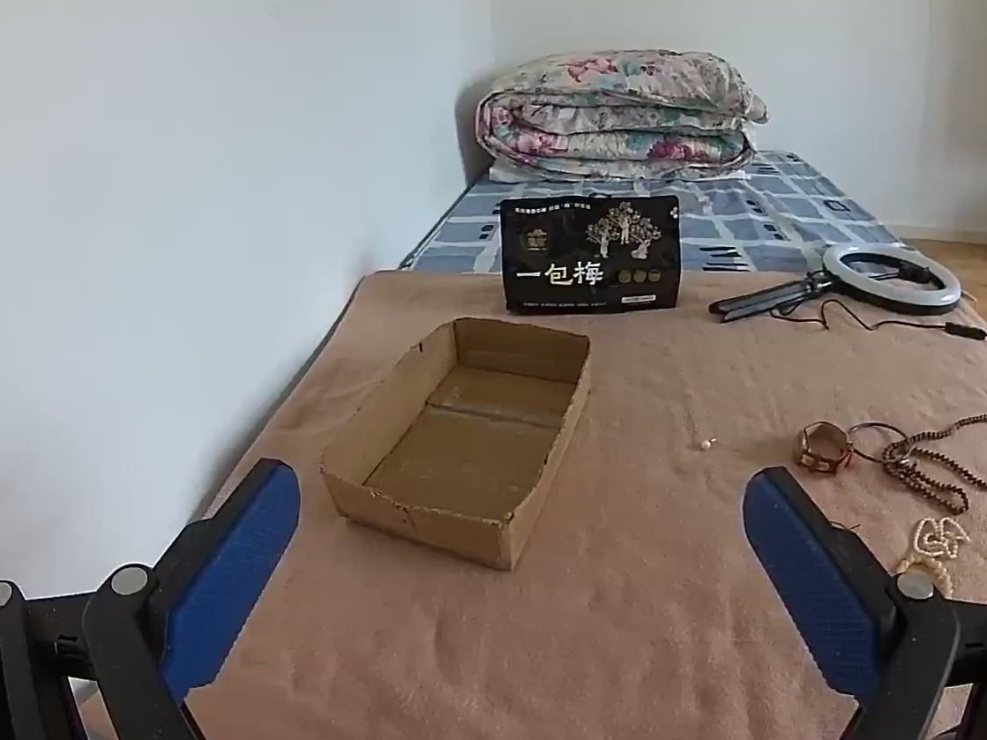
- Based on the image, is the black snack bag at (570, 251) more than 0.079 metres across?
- yes
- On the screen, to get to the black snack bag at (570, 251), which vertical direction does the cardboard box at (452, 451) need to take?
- up
